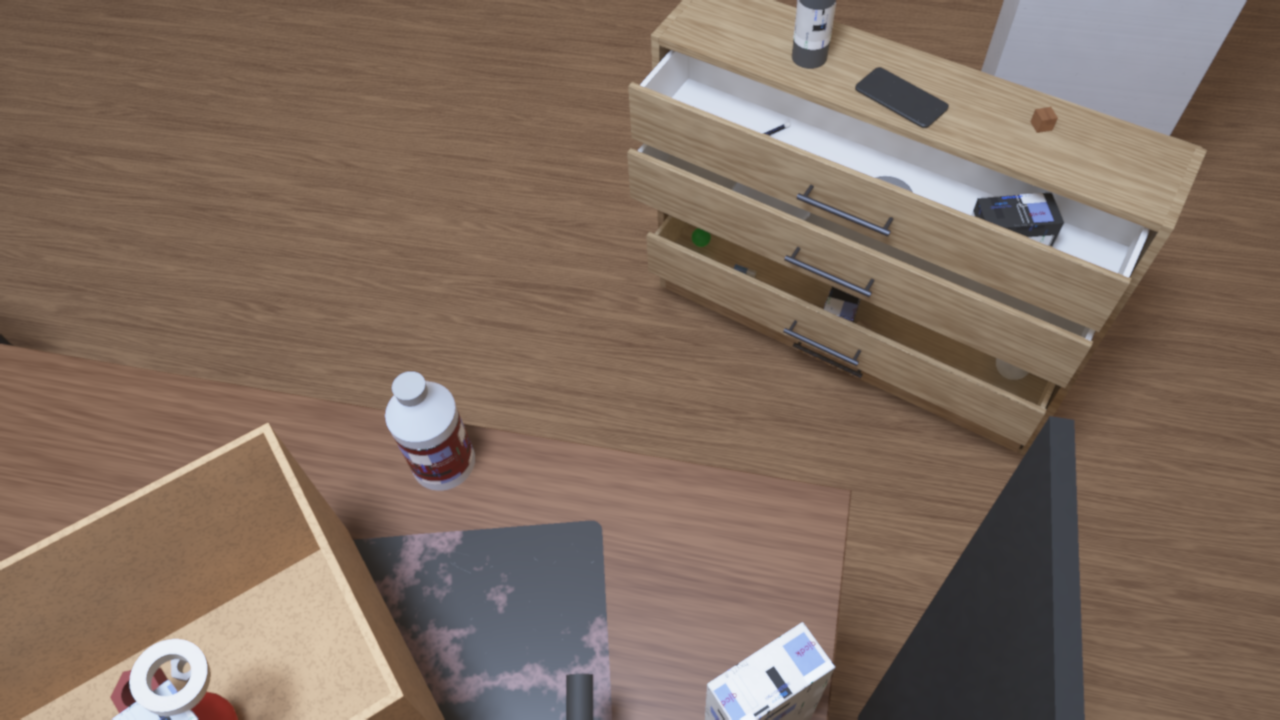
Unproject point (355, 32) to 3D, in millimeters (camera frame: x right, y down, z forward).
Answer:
(-830, -955, 2801)

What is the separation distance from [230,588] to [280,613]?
0.052 metres

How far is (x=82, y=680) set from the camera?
0.888 meters

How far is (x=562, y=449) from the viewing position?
1.011 meters

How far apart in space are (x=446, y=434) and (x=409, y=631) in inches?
7.46

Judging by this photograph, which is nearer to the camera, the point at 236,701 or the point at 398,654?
the point at 398,654

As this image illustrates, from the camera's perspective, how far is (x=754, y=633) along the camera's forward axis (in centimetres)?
89.7

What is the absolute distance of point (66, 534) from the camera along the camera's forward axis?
738 millimetres

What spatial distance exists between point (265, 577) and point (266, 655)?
76 millimetres

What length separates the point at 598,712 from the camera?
863 millimetres

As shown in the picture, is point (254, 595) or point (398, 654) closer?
point (398, 654)

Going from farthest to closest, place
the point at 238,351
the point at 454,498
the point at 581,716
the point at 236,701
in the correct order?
the point at 238,351, the point at 454,498, the point at 236,701, the point at 581,716

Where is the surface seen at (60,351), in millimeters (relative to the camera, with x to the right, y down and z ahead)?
(-1337, -20, 2215)

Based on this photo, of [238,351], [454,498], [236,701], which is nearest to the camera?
[236,701]

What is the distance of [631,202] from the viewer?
7.863 feet

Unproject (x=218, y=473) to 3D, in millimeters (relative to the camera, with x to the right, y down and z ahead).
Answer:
(-345, 93, 786)

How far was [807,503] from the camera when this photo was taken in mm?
966

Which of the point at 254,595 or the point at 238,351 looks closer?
the point at 254,595

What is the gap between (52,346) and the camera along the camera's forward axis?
222.4cm

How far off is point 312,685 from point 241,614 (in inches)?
4.18

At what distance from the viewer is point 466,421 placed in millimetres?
2071

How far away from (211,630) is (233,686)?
62 mm

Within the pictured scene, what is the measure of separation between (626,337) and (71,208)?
1493mm
